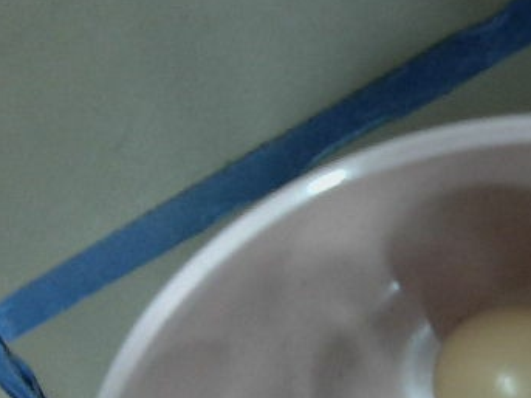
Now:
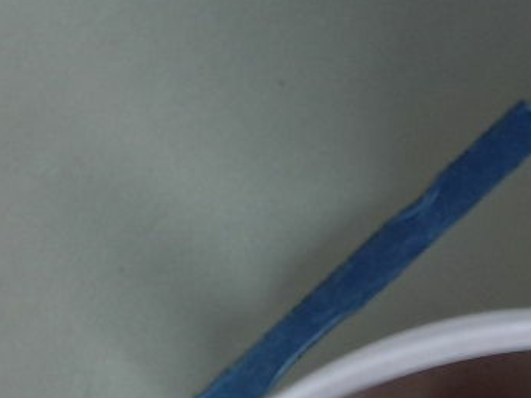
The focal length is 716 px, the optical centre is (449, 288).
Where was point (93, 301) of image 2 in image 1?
[152, 43]
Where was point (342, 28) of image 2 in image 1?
out of view
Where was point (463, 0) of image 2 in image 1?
out of view
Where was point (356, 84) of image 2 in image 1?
out of view
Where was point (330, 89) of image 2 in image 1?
out of view
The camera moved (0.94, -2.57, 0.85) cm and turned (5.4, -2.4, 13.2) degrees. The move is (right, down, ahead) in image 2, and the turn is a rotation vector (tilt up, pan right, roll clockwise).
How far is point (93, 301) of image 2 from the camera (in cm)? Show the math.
Same point in image 1: (152, 43)
Lens distortion: small
With the camera's turn undone = (152, 43) rotated by (-5.4, 2.4, -13.2) degrees = (154, 186)
Shift in y = 186 - 301 = -115 px
Pixels from centre = 186 - 288 = -102 px
Depth = (focal length · move down - pixels from centre · move ahead) / shift = (716 · (-2.57) - (-102) · 0.85) / (-115) = (-1840.12 - (-86.7)) / (-115) = -1753.42 / (-115) = 15.2 cm
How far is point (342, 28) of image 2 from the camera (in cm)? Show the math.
Same point in image 1: out of view, so can't triangulate
Estimated depth ≈ 14.4 cm
